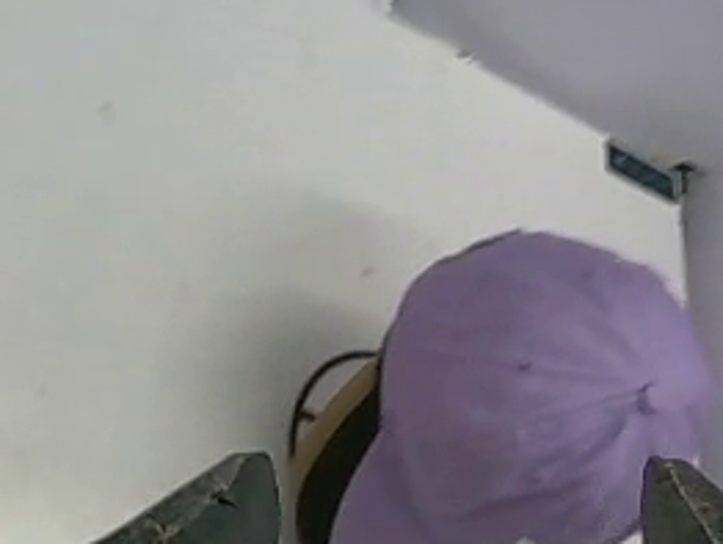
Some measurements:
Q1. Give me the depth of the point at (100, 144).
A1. approximately 67.8 centimetres

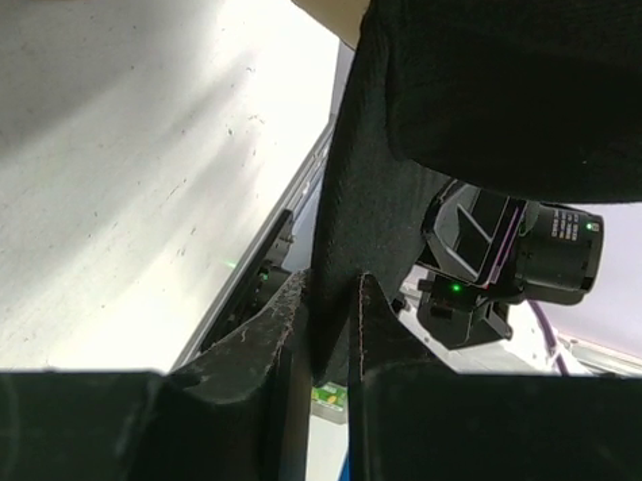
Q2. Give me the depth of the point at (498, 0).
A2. approximately 8.6 centimetres

